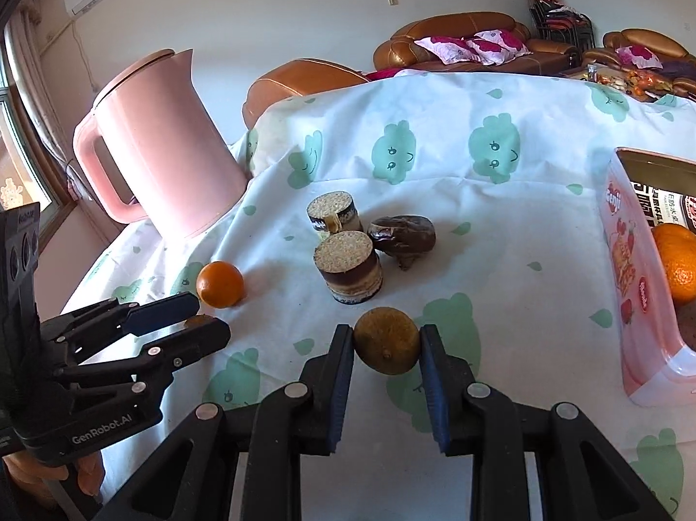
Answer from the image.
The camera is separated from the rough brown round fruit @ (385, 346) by 11 centimeters.
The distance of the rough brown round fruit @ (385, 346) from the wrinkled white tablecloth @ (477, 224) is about 11 centimeters.
